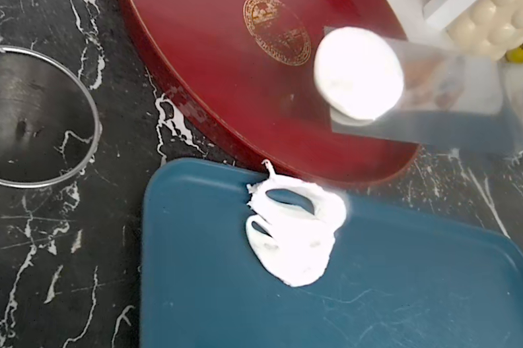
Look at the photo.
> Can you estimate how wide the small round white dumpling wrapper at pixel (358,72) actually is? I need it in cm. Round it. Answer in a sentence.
It's about 6 cm across.
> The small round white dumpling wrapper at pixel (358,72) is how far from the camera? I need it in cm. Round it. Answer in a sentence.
The depth is 28 cm.
